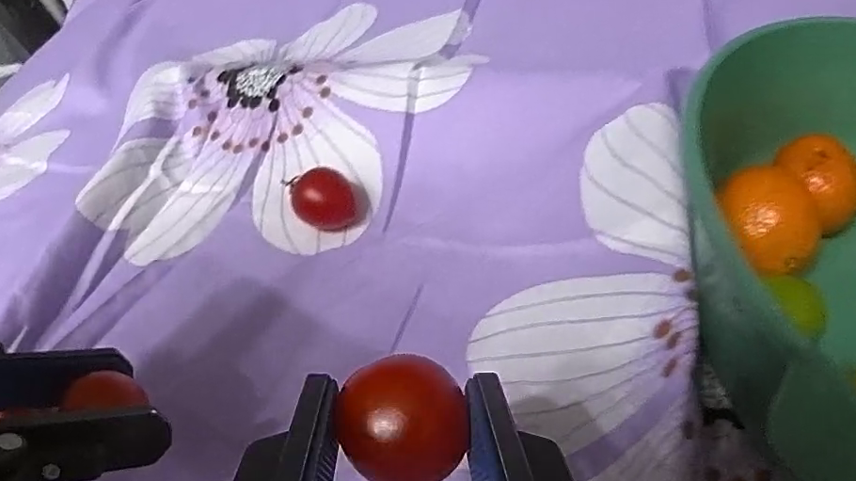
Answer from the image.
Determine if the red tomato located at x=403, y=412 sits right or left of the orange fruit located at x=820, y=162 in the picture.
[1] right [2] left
[2]
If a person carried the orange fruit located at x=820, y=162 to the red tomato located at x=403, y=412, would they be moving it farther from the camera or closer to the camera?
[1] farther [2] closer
[2]
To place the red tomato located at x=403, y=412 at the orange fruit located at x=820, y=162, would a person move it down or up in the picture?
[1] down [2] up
[2]
